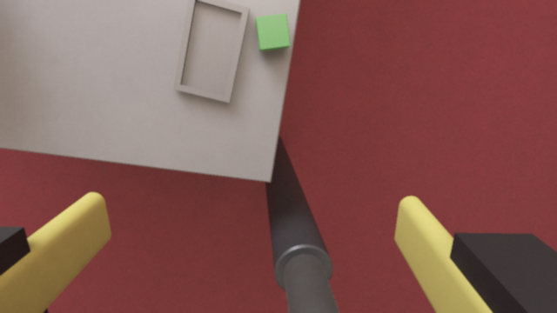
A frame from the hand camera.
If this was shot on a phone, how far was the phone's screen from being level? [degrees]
16
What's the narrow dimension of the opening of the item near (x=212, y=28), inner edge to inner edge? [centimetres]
6
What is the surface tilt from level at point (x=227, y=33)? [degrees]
0
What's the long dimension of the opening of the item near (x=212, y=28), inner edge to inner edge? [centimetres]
10
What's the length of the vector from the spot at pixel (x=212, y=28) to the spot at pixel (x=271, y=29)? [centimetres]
8
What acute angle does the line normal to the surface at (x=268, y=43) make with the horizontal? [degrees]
90
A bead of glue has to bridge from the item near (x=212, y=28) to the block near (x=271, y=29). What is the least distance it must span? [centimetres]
1
